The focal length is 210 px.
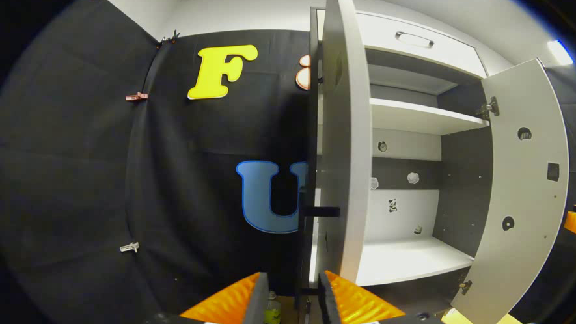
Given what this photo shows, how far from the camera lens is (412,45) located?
0.156m

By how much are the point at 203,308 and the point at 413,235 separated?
1.012ft

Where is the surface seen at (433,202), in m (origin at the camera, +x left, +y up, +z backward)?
(-0.227, -0.066, -0.262)

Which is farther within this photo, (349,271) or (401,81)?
(401,81)

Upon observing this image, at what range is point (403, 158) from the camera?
26.7 cm

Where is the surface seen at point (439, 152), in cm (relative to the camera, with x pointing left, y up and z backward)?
(-23.5, 2.2, -26.2)

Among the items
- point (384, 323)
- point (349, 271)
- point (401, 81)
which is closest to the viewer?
point (384, 323)

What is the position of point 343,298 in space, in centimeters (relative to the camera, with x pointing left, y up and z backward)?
(-2.7, -7.4, -7.7)

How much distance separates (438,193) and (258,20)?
0.430 meters

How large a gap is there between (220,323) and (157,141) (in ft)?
0.861

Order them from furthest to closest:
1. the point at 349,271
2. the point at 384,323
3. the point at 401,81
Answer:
the point at 401,81 → the point at 349,271 → the point at 384,323

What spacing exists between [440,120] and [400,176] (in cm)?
12.0

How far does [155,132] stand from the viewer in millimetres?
245

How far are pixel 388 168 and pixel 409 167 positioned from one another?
36mm

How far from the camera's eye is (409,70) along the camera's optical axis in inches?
7.58

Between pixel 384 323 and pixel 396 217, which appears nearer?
pixel 384 323

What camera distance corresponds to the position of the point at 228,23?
0.874 ft

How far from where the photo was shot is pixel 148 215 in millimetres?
229

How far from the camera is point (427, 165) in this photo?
264 mm

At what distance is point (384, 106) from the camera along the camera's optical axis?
16.2 centimetres

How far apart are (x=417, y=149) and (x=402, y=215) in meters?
0.112

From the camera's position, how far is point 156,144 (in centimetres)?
24.3
